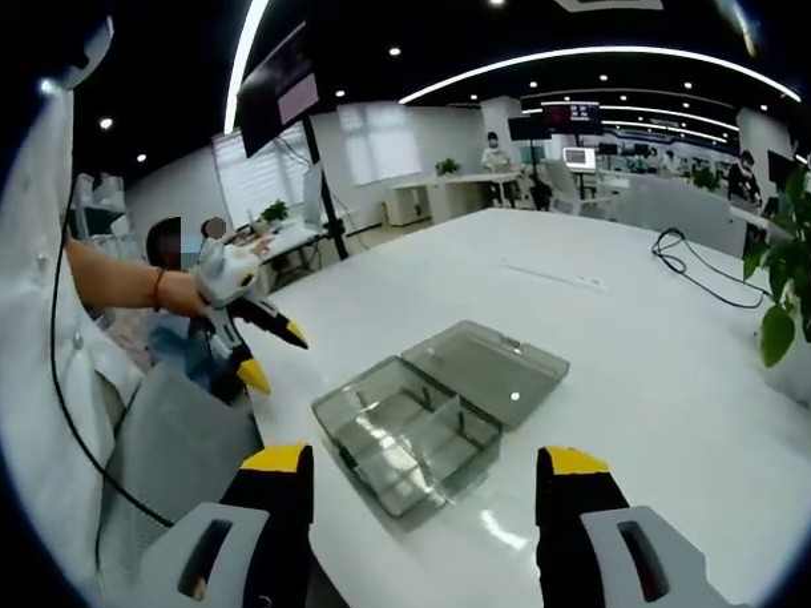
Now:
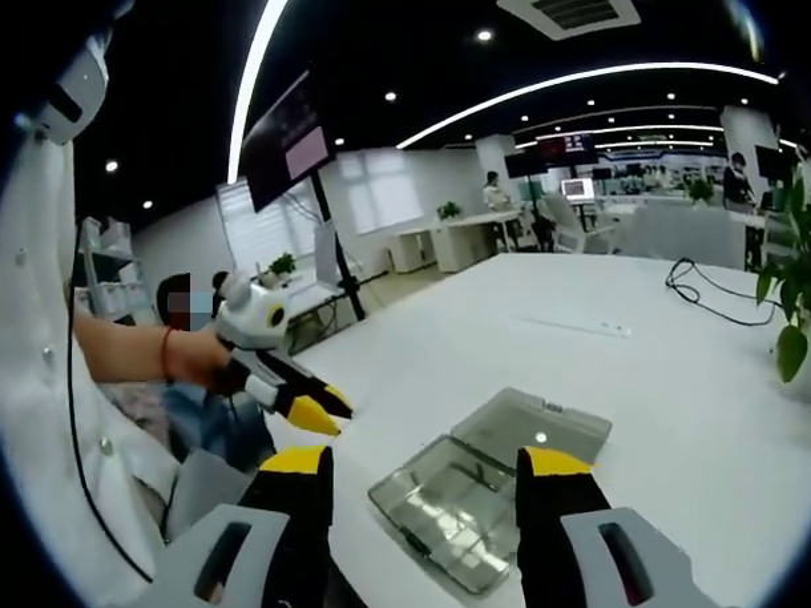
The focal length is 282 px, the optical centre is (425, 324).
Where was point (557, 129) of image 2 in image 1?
[566, 99]
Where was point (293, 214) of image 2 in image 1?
[288, 164]
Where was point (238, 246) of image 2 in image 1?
[231, 194]
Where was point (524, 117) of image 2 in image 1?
[533, 83]
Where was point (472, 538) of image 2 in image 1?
[409, 463]
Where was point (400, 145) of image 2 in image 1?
[402, 100]
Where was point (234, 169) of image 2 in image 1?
[231, 120]
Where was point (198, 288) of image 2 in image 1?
[188, 232]
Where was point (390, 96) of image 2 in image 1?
[393, 51]
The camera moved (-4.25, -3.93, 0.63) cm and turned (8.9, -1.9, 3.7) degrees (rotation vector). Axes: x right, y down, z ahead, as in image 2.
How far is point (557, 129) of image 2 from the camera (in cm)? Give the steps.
In image 1: (566, 99)
Lens distortion: too large to triangulate
Depth ≈ 448.1 cm
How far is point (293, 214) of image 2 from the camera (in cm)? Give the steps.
In image 1: (288, 164)
Lens distortion: too large to triangulate
Depth ≈ 436.6 cm
